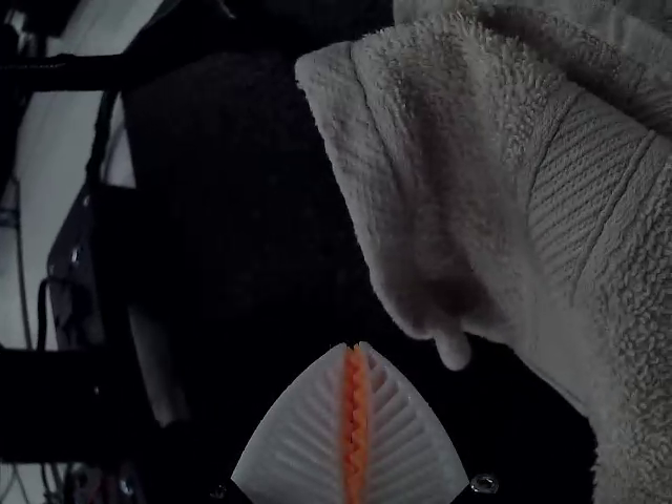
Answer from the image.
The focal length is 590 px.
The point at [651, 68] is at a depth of 0.093 m.
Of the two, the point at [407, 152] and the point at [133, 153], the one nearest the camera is the point at [407, 152].
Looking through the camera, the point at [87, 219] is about 0.318 m away.
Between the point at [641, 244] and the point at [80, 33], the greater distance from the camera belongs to the point at [80, 33].
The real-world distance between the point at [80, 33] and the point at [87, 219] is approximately 0.369 m.
